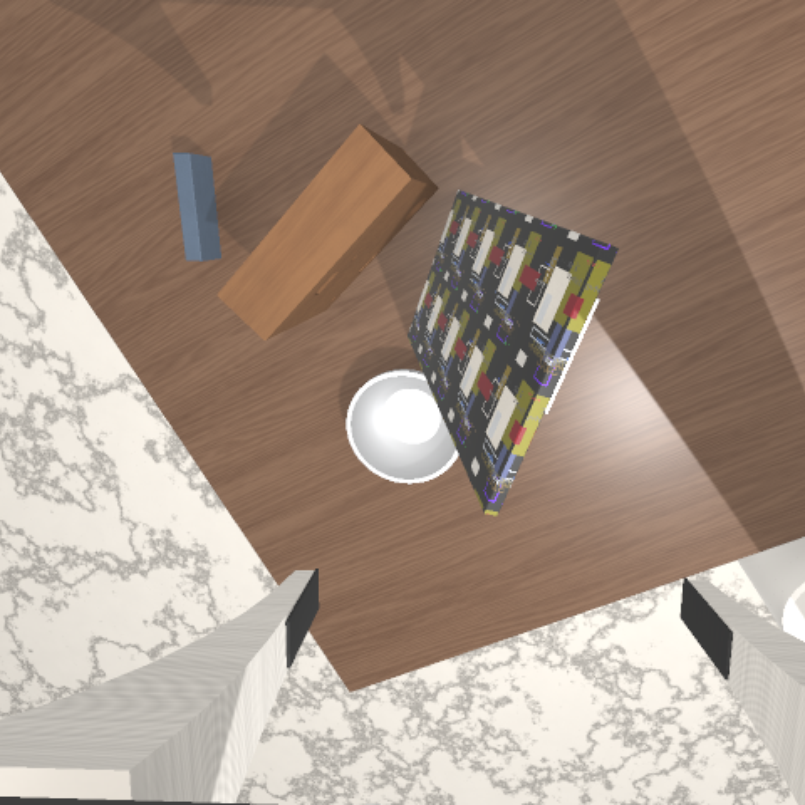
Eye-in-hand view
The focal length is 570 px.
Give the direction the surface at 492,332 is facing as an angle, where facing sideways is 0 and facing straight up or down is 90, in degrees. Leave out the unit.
19
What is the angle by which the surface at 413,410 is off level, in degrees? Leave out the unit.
0
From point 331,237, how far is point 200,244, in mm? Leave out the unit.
145
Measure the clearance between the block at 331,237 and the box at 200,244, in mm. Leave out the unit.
53
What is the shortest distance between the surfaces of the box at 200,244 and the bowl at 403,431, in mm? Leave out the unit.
141
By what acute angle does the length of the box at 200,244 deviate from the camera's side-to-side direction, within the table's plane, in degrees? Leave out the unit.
90
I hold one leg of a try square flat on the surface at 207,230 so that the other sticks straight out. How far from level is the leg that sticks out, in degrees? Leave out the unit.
1
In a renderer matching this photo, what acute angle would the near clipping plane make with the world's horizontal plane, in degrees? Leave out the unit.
21
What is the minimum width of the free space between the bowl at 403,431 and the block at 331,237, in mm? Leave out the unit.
60
